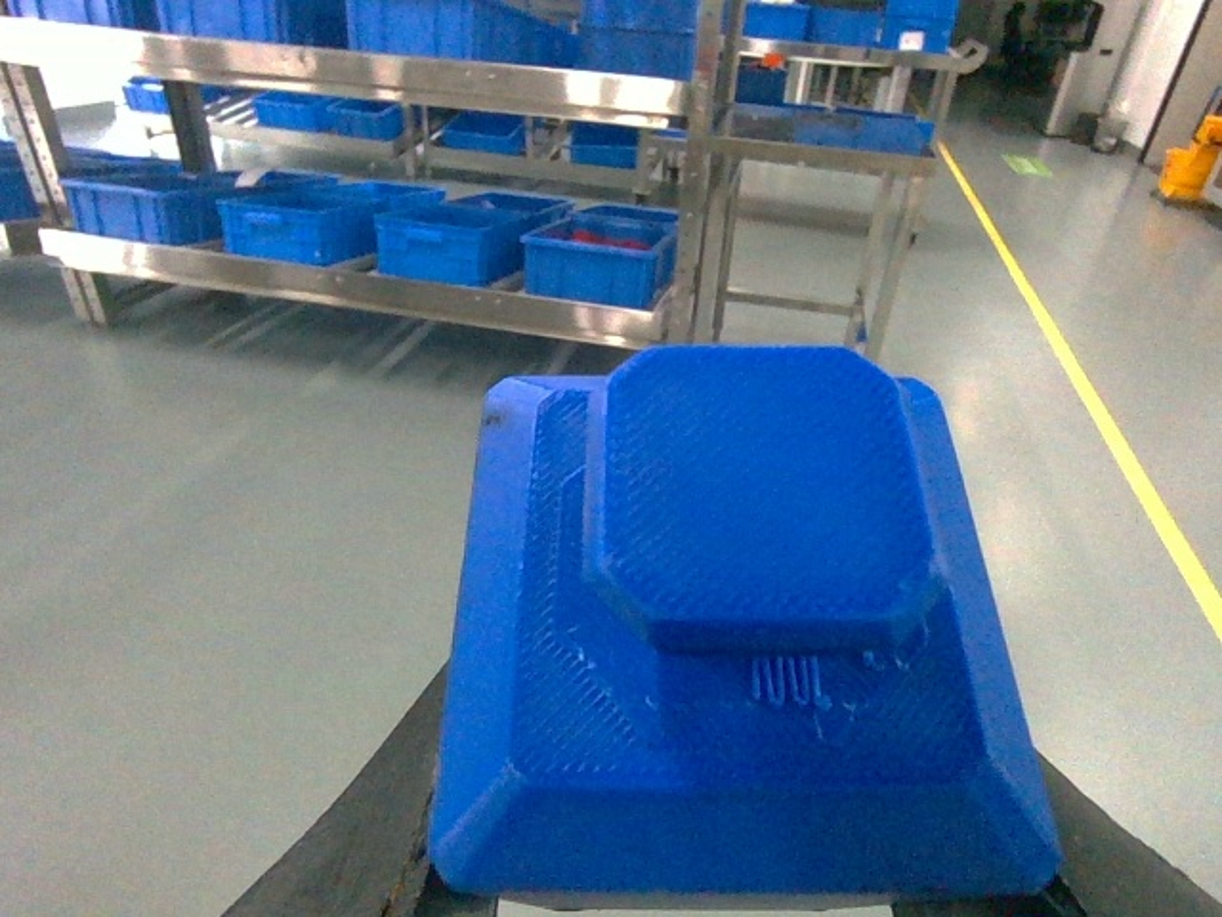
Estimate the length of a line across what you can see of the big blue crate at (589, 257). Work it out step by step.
Real size ≈ 40.5 cm
Endpoints: (526, 248), (671, 269)
Apparent size = √((671 - 526)² + (269 - 248)²) = 147 px
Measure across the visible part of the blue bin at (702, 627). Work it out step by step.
Real size ≈ 4.8 cm
Endpoints: (455, 627), (999, 627)
Apparent size = 999 - 455 = 544 px
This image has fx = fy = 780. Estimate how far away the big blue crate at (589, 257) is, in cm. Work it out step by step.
Distance = focal length × real size / apparent size = 780 × 40.5 / 147 = 214.9 cm
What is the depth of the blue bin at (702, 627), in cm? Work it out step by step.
Distance = focal length × real size / apparent size = 780 × 4.8 / 544 = 6.9 cm
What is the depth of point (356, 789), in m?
0.071
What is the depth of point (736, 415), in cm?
6.8
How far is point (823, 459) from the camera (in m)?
0.065
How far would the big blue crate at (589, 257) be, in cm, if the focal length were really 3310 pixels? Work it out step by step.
Distance = focal length × real size / apparent size = 3310 × 40.5 / 147 = 911.9 cm
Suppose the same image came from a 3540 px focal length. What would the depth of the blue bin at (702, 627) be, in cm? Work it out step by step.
Distance = focal length × real size / apparent size = 3540 × 4.8 / 544 = 31.2 cm
